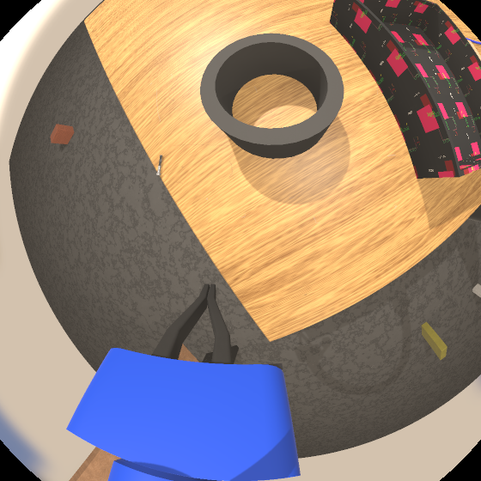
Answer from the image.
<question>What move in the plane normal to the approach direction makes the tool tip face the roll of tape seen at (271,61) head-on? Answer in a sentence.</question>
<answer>Lining up the fingers on the roll of tape seen at (271,61) means moving them 5.7 cm right and 21.5 cm up.</answer>
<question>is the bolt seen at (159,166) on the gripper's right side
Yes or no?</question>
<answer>No</answer>
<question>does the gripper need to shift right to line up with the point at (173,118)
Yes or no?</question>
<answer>No</answer>
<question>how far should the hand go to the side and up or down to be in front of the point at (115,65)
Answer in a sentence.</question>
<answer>Pointing the fingers straight at the point at (115,65) calls for a shift of 14.8 cm left and 29.7 cm up.</answer>
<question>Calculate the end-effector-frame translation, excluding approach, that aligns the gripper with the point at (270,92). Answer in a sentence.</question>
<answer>You point straight at the point at (270,92) after moving 5.8 cm right and 19.1 cm up.</answer>
